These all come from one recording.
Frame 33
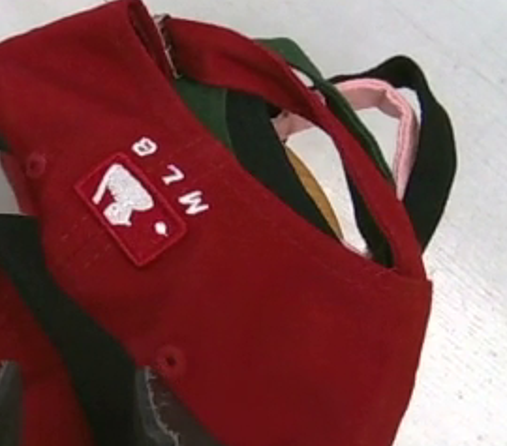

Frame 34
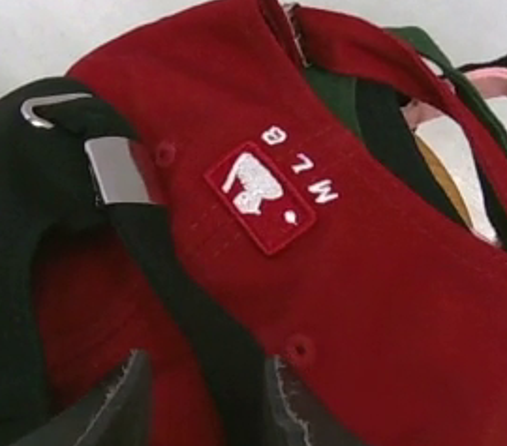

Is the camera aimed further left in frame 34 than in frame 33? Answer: yes
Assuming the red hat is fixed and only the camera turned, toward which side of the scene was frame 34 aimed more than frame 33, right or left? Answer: left
